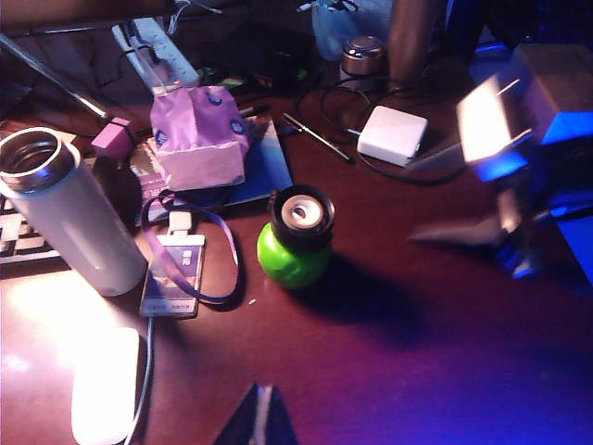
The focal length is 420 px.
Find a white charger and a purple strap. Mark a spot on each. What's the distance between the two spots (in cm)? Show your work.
White charger: pixel (390, 138), depth ≈ 57.6 cm
Purple strap: pixel (168, 263), depth ≈ 49.3 cm
Difference in the image plane ≈ 32.2 cm
Depth difference = 57.6 - 49.3 = 8.3 cm
Total distance = √(difference in the image plane² + depth difference²) = √(32.2² + 8.3²) = 33.3 cm
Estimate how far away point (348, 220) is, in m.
0.536
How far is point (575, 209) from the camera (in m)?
0.359
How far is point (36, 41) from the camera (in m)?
0.791
